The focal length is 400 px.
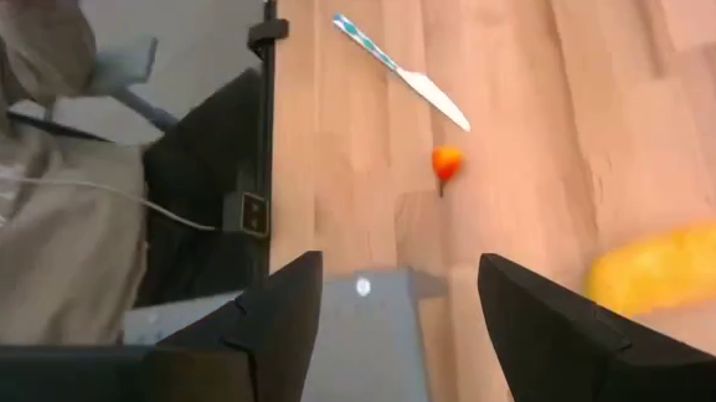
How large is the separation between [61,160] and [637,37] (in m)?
0.796

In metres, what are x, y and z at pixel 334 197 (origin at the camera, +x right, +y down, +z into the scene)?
(-0.026, -0.004, 0.451)

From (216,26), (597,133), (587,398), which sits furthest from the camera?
(216,26)

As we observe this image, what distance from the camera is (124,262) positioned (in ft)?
2.126

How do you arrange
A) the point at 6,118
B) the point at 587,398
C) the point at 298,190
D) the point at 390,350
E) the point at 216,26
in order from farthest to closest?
the point at 216,26 > the point at 6,118 > the point at 298,190 > the point at 390,350 > the point at 587,398

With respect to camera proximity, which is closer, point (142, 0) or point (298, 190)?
point (298, 190)

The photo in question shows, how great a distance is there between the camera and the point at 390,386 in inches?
9.10

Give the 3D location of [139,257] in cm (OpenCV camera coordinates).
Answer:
(-36.3, 9.4, 67.8)

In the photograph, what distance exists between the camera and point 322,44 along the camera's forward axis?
0.509m

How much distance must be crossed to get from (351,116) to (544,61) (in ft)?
0.699

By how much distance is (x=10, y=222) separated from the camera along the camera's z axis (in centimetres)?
55.7

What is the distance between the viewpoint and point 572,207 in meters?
0.361

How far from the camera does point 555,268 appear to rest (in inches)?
13.97

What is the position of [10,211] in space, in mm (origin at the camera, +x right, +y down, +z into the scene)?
(-477, 14, 563)

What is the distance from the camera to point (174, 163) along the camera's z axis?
72.5 cm

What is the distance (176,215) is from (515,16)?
1.987 ft

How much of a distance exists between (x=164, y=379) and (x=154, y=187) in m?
0.767

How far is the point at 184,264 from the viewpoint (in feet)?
2.236

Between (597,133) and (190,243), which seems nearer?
(597,133)

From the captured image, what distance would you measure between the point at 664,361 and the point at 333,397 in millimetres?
219

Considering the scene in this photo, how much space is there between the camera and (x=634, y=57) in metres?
0.371

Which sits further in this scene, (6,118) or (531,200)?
(6,118)

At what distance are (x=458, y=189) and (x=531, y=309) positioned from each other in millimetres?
336
